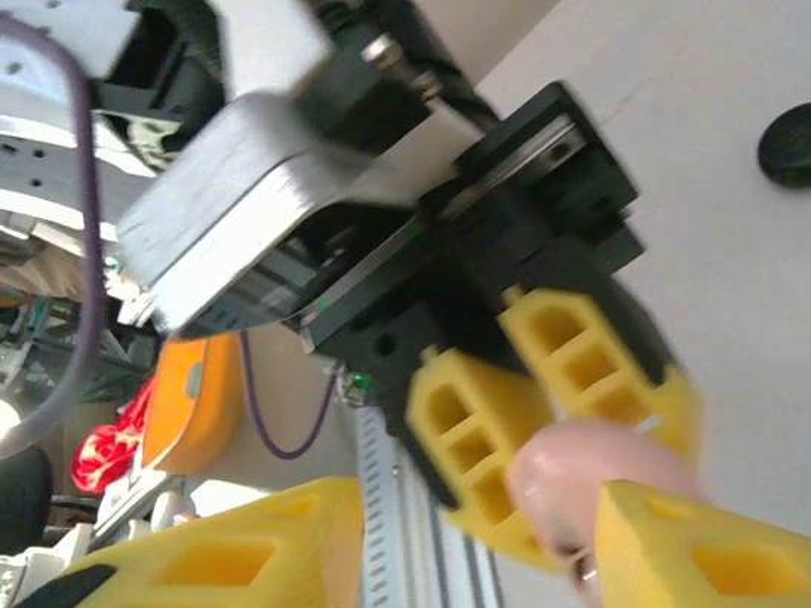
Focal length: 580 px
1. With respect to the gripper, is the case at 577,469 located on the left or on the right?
right
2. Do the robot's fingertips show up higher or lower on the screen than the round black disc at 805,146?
lower
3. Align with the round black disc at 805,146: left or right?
right
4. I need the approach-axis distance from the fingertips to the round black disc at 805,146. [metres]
0.242m
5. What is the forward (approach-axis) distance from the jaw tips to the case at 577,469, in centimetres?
1.6cm
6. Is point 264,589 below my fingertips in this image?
yes
